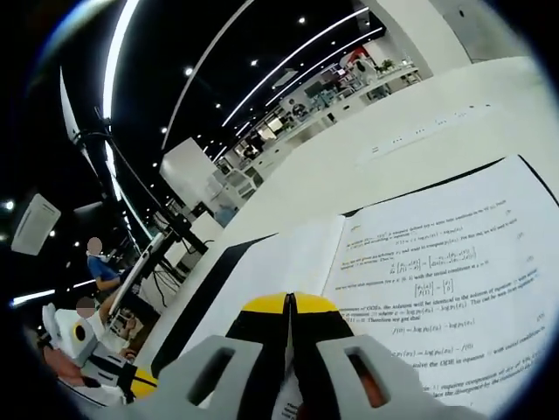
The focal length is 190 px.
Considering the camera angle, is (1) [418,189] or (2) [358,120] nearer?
(1) [418,189]

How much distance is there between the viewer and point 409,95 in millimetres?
401

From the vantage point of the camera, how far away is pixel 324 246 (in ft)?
0.545

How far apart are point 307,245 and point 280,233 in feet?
0.273

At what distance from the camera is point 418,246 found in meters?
0.094

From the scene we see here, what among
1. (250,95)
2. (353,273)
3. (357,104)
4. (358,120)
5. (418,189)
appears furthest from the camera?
(250,95)

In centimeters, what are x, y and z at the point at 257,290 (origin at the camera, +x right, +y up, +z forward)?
(-3.2, -8.2, 18.6)

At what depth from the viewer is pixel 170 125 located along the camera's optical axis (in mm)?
3079

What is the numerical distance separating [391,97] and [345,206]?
64.3 cm

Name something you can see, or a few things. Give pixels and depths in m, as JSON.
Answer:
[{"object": "printed page", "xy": [437, 280], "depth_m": 0.070}]

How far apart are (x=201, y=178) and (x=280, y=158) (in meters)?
2.496

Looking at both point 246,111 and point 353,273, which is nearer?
point 353,273

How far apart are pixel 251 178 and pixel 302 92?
3.814m

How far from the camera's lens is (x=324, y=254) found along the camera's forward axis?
0.157 meters

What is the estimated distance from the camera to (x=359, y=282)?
10.9 centimetres

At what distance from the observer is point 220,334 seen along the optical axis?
160mm

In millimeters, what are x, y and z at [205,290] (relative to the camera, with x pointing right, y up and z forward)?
(-144, -134, 287)

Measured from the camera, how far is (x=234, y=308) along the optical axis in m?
0.187
